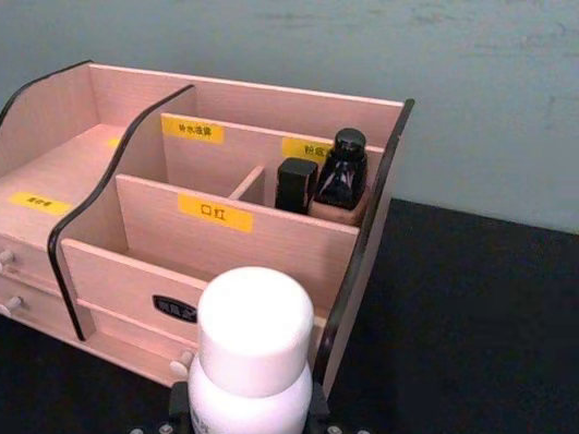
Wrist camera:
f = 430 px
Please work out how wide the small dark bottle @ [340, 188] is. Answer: approx. 24 mm
